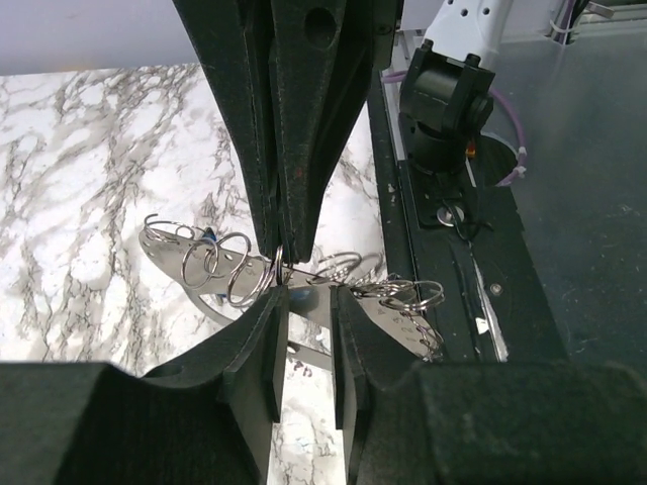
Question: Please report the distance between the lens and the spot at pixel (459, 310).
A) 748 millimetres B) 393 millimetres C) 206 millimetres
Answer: B

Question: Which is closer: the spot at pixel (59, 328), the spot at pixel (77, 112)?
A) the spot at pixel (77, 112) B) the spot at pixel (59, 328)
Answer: B

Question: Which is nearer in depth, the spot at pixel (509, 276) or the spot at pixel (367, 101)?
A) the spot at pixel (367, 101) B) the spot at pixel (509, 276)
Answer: B

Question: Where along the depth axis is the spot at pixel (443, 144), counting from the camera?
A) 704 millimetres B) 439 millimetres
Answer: B

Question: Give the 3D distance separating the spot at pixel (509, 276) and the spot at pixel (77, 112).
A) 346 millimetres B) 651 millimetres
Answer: B

